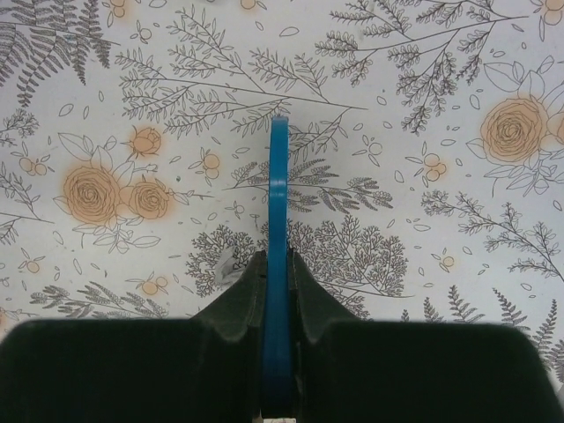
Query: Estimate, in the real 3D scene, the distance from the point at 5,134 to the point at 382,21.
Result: 10.0 inches
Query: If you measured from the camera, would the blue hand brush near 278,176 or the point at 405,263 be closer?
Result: the blue hand brush near 278,176
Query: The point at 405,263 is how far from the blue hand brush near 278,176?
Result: 5.5 inches
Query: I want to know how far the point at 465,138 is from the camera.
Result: 8.5 inches
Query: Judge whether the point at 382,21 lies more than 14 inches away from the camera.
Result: no
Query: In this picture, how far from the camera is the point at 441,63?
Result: 8.1 inches
